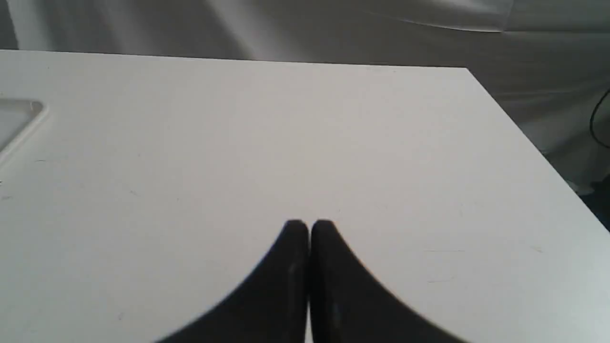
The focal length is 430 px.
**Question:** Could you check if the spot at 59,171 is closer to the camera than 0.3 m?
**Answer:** no

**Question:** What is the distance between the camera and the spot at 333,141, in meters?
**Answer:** about 0.496 m

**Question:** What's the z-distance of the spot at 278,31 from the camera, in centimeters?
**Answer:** about 112.1 cm

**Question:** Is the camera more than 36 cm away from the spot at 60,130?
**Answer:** yes

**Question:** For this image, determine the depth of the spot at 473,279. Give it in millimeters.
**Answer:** about 344 mm

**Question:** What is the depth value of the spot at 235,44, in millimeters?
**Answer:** about 1115 mm

